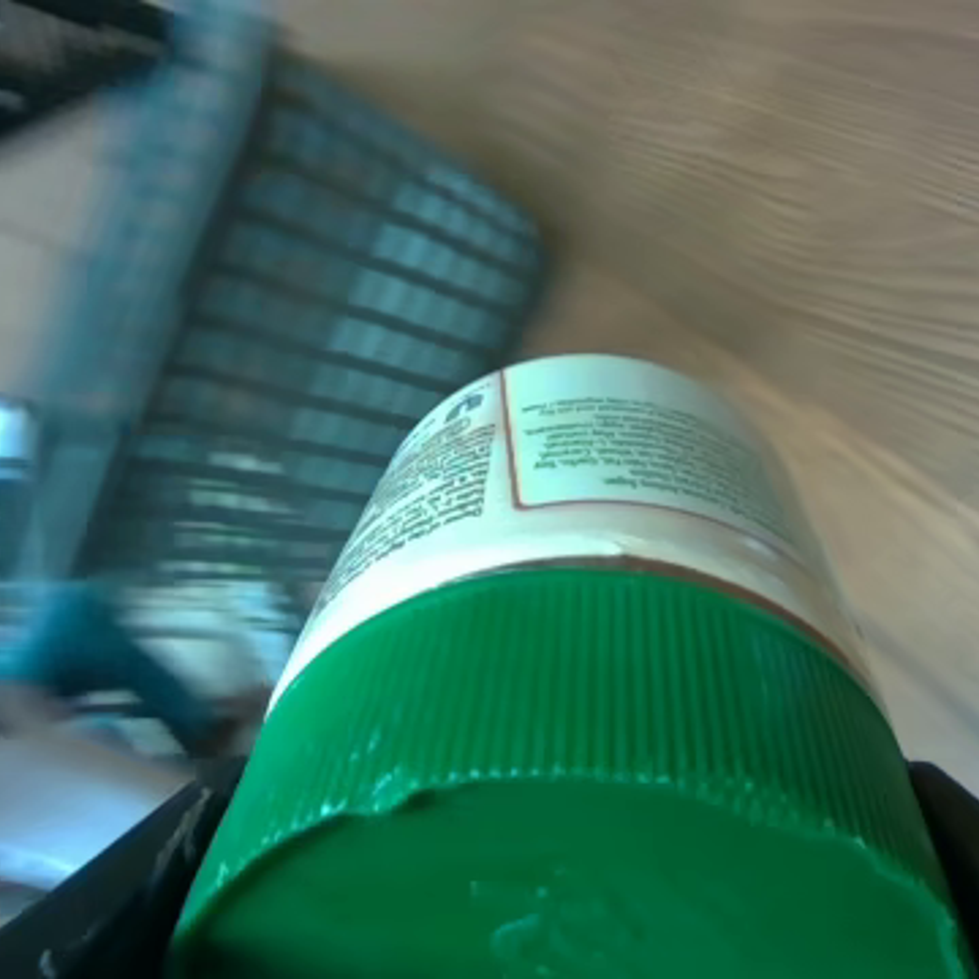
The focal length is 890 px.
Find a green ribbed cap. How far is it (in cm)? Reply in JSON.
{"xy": [575, 787], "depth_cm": 6.1}
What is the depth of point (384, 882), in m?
0.06
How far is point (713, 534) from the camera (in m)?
0.09
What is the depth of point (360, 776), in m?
0.06
